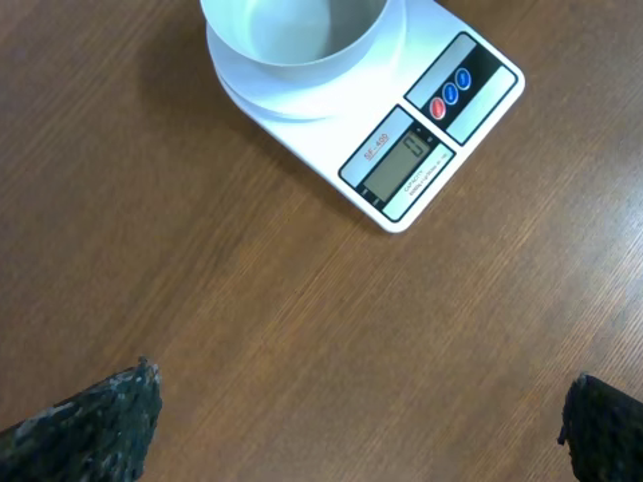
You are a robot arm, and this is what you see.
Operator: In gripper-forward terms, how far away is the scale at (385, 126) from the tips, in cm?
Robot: In the pointing direction, the distance still to close between the jaws and the scale at (385, 126) is 24.3 centimetres.
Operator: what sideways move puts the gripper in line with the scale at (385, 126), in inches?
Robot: The left-right offset of the scale at (385, 126) with respect to the end effector is 0.5 inches right.
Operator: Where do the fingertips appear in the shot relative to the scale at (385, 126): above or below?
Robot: The fingertips appear below the scale at (385, 126) in the shot.
